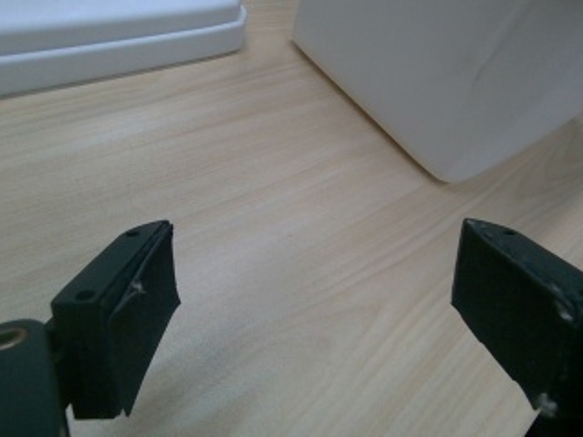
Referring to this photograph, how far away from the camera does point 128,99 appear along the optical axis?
0.674ft

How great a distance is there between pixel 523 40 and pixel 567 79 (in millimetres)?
29

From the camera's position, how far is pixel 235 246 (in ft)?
0.567

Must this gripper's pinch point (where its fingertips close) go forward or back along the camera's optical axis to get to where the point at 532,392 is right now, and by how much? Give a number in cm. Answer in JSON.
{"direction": "back", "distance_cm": 3.9}

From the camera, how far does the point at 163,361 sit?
13.6 centimetres

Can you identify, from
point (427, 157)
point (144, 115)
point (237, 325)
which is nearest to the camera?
point (237, 325)

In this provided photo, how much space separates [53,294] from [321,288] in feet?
0.342

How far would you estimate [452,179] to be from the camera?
9.16 inches

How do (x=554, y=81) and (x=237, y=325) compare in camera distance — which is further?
(x=554, y=81)

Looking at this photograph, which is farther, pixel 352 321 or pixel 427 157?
pixel 427 157

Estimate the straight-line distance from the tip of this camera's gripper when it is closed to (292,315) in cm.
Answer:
5.7

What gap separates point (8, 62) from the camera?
0.569ft

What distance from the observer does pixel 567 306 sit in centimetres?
6.7

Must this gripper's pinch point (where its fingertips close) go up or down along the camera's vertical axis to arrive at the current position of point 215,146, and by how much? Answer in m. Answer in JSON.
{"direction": "up", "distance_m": 0.045}

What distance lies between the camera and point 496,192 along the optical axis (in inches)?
9.82

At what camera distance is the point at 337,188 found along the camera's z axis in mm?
213

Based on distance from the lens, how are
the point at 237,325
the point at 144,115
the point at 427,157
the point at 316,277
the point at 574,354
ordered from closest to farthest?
the point at 574,354, the point at 237,325, the point at 316,277, the point at 144,115, the point at 427,157

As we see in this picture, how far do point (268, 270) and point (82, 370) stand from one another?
108 millimetres

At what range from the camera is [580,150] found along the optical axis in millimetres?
316

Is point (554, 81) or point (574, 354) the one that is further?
point (554, 81)

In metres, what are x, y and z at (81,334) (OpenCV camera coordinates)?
(-0.035, 0.019, 0.064)

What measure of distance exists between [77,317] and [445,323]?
160 mm

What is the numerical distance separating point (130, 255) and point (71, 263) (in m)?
0.085

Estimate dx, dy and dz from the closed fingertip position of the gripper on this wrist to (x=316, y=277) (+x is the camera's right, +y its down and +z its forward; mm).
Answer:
(5, 19, 61)

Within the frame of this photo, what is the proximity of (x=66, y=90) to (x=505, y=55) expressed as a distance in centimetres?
21.2

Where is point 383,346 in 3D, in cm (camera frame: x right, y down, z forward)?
(3.8, 5.3, 16.4)

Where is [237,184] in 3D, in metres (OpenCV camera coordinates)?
(-0.027, -0.016, 0.194)
